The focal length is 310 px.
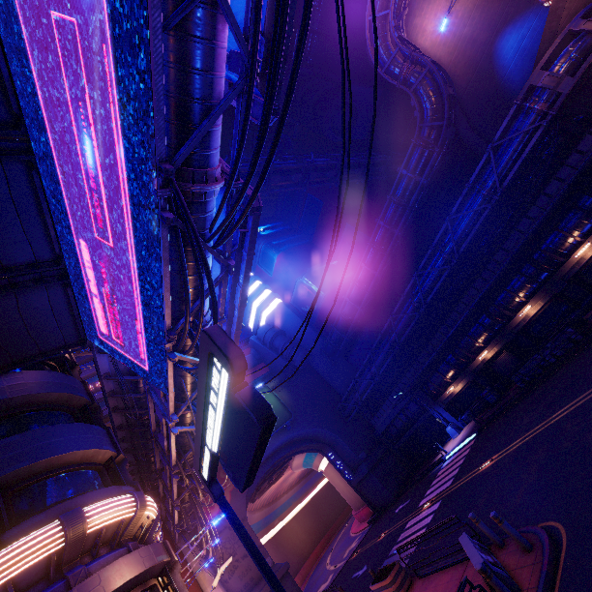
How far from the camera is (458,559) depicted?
1120 cm

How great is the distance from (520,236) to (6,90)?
26.2 meters

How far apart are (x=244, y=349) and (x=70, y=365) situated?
30155 millimetres

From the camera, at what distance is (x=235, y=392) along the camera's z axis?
15.1 feet

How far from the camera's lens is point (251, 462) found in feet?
16.4

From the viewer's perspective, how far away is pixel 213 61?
19.7ft

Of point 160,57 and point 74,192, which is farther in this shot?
point 74,192

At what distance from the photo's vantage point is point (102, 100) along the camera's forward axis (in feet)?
20.0

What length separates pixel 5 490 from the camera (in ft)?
32.3

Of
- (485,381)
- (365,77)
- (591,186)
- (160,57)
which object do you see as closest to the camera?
(160,57)

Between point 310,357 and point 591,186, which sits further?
point 310,357

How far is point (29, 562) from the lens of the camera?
8.09 m

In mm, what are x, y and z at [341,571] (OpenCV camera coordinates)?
(4361, 26136, 29495)

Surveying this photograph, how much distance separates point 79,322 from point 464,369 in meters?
28.9

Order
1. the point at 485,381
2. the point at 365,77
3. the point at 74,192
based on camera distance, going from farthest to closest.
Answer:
the point at 365,77 → the point at 485,381 → the point at 74,192

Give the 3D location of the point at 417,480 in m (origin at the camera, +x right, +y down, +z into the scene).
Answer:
(11.66, 17.71, 29.86)

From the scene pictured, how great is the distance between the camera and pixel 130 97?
575cm

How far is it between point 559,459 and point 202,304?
13294mm

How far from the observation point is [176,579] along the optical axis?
1124 cm

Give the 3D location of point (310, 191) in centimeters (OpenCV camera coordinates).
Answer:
(218, -1631, 4809)

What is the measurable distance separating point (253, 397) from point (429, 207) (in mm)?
46610

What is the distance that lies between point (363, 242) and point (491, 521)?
3654 cm

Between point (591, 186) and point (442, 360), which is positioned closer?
point (591, 186)
